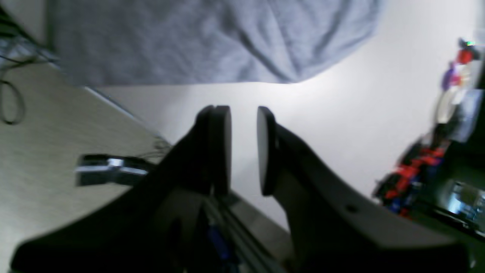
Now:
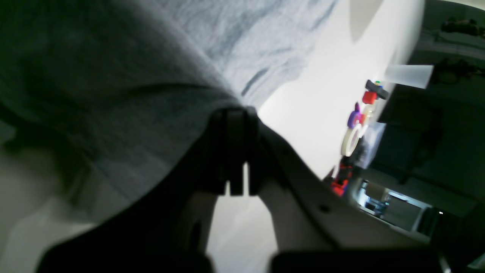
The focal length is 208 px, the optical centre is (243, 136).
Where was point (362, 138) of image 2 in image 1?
[459, 105]
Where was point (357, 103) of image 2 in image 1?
[450, 62]
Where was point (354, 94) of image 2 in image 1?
[448, 51]
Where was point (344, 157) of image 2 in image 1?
[437, 124]
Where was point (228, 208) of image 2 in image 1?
[321, 141]
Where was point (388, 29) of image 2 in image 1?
out of view
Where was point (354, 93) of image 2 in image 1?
[448, 49]
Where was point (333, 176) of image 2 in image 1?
[423, 147]
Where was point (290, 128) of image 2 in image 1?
[378, 75]
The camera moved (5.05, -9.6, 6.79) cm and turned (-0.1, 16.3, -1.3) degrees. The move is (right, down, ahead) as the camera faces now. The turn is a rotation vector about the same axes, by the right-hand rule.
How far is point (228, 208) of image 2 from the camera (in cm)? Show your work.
In image 1: (321, 141)
Lens distortion: small
Corrected for the turn = (321, 141) rotated by (0.1, -16.3, 1.3) degrees = (258, 141)
Shift in y = 141 - 208 = -67 px
Pixels from centre = 141 - 136 = 5 px
Depth = (focal length * move down - pixels from centre * move ahead) / shift = (208 * (-9.6) - 5 * 6.79) / (-67) = (-1996.8 - 33.95) / (-67) = -2030.75 / (-67) = 30.3 cm
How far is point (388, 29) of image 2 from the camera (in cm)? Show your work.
In image 1: out of view, so can't triangulate
Depth by eye ~ 69.4 cm
